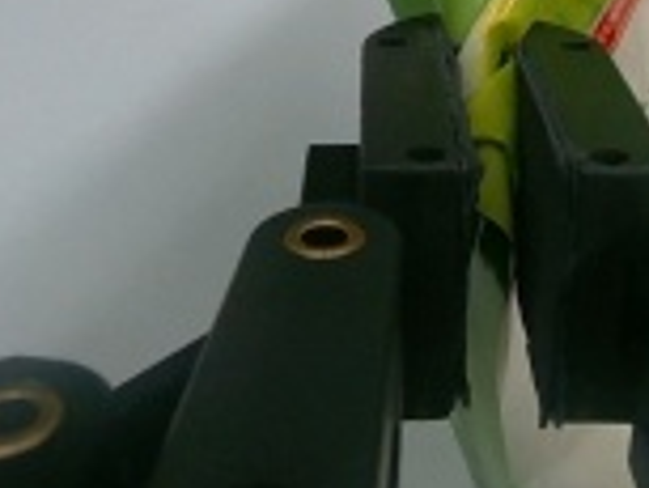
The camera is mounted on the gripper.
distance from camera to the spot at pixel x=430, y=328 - 0.087 m
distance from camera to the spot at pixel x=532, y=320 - 0.095 m
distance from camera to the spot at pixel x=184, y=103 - 0.259 m
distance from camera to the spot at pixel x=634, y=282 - 0.081 m
